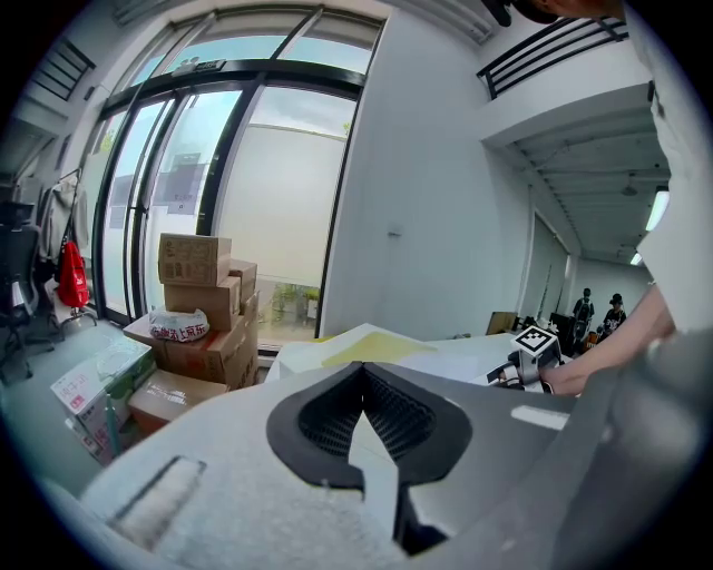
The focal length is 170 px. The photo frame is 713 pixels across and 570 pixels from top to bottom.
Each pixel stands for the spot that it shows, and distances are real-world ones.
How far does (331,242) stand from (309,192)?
44.7 centimetres

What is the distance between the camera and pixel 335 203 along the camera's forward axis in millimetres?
1116

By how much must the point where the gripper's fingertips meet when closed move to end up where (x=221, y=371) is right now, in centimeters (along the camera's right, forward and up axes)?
(-46.4, 31.8, -24.5)

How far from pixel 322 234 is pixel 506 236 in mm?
1803

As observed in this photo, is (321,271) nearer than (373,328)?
No

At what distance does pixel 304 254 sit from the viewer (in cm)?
123.1

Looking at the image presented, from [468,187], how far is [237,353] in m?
1.89

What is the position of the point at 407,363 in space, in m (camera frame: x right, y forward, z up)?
(0.137, 0.438, -0.231)

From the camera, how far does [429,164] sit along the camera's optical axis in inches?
40.50

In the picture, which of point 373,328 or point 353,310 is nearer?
point 373,328

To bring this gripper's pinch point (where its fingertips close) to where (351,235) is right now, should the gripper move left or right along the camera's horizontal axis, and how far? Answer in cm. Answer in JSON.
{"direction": "left", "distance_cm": 5.1}

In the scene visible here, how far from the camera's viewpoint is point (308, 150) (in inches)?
42.98

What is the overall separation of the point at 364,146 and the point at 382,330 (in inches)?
42.40

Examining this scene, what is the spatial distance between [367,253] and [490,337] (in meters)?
0.83

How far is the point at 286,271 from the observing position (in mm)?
1222

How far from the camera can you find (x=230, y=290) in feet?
1.72

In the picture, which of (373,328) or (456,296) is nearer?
(373,328)

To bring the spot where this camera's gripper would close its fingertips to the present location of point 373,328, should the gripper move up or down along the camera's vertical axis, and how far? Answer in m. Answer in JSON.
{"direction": "down", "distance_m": 0.091}

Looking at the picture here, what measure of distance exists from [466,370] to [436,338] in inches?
38.29

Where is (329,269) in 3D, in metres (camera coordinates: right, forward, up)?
(-0.182, 1.023, 0.073)

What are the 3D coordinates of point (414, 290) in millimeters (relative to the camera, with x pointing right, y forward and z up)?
(400, 1163, -59)

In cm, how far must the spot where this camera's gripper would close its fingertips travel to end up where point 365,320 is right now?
101.3

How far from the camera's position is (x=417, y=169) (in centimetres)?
101.4

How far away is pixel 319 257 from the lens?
125.8 centimetres

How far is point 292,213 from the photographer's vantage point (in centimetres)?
115.3
